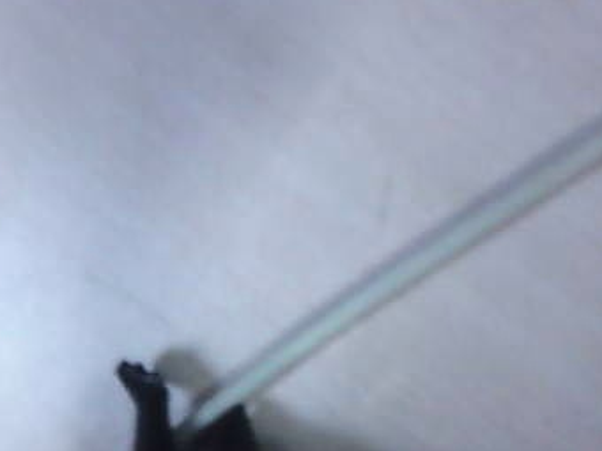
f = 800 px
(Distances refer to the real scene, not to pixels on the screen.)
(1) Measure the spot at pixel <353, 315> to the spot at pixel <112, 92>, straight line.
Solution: 4.3 cm
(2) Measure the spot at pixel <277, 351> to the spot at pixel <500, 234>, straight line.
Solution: 2.9 cm
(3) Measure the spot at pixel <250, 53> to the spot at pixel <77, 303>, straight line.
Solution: 4.1 cm
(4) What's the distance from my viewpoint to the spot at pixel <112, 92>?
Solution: 10.5 cm
